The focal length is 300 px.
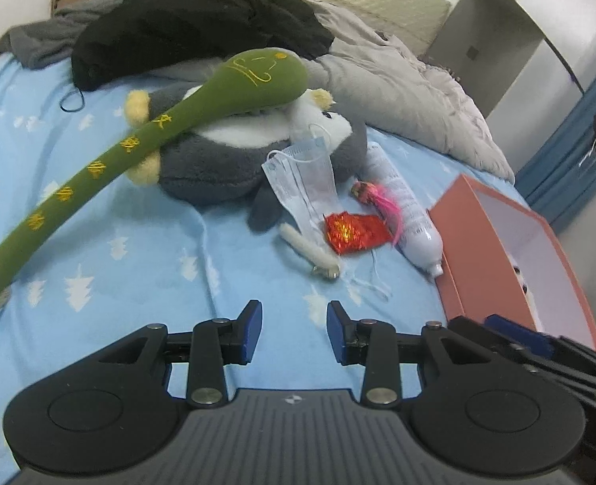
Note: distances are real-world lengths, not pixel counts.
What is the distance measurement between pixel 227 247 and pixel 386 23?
6.121ft

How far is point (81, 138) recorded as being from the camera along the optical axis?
310 mm

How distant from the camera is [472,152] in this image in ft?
2.27

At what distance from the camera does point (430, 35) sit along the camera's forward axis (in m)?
1.47

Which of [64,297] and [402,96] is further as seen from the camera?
[402,96]

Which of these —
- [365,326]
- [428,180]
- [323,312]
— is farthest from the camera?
[428,180]

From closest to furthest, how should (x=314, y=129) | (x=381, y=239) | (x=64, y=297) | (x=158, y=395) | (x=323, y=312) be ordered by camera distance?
(x=158, y=395) < (x=64, y=297) < (x=323, y=312) < (x=314, y=129) < (x=381, y=239)

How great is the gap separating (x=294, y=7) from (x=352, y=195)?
66.3 cm

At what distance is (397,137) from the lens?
622 millimetres

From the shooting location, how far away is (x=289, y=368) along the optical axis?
0.824ft

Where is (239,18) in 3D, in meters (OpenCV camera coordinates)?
(-0.100, -0.387, 0.400)

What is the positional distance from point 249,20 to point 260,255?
0.44 metres

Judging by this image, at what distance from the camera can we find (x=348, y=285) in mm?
337

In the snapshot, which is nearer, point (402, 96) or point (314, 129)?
point (314, 129)

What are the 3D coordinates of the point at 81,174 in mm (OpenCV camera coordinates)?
(-190, -59, 206)

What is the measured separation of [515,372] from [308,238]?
0.30m

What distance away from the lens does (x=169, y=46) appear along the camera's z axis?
14.96 inches

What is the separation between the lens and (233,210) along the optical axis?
0.33 m

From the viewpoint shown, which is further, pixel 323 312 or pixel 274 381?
pixel 323 312

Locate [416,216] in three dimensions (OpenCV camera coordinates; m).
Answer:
(0.163, -0.035, 0.386)

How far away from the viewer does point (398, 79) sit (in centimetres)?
60.6

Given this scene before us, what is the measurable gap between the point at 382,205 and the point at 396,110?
299 millimetres

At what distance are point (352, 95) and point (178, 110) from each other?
0.41m
